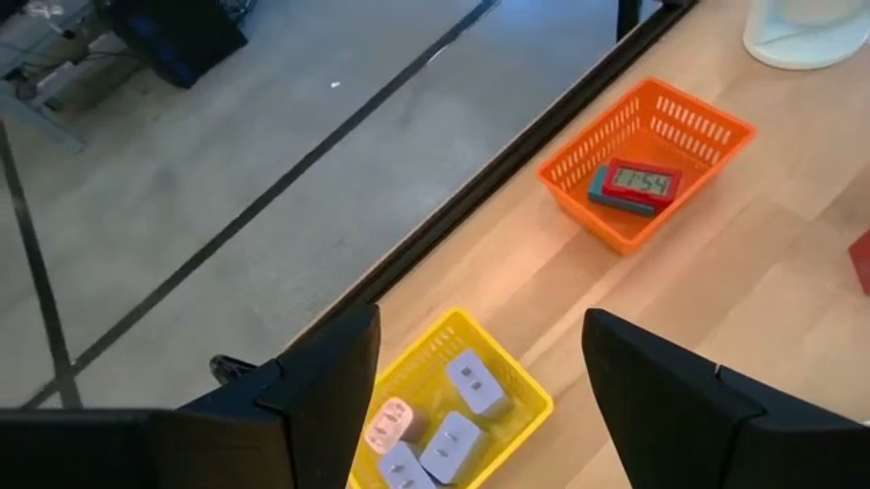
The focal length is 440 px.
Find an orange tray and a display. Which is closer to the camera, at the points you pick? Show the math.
Orange tray: pixel (646, 156), depth ≈ 44.5 cm
Display: pixel (635, 184), depth ≈ 40.1 cm
Comparison: 40.1 < 44.5
Answer: display
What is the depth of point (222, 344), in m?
1.553
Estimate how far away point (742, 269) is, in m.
0.371
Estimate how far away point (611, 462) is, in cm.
33.6
